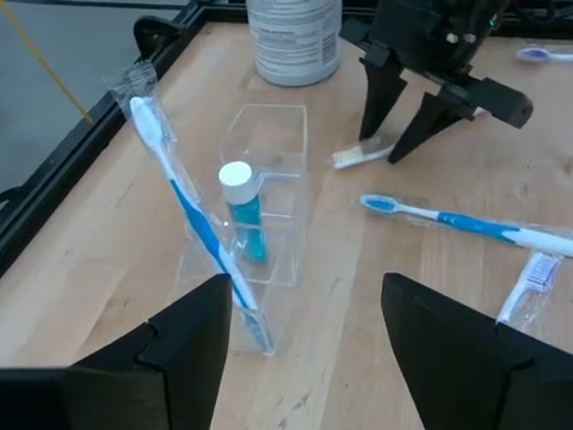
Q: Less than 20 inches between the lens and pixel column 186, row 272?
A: Yes
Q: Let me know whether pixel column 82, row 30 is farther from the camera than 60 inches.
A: Yes
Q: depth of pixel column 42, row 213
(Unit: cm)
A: 36.0 centimeters
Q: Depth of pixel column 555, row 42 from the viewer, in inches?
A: 18.3 inches
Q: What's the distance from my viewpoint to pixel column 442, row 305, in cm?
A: 8.4 centimeters
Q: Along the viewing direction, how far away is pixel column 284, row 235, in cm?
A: 33.3 centimeters
